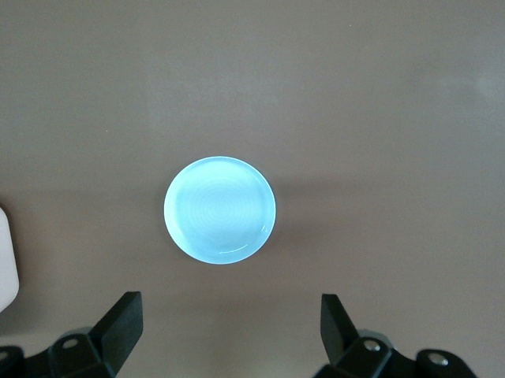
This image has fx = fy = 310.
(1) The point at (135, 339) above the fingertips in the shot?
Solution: no
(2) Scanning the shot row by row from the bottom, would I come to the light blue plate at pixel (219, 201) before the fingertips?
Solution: no
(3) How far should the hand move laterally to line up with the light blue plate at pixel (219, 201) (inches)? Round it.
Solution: 2 left
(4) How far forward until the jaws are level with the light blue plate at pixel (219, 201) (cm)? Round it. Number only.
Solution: 36
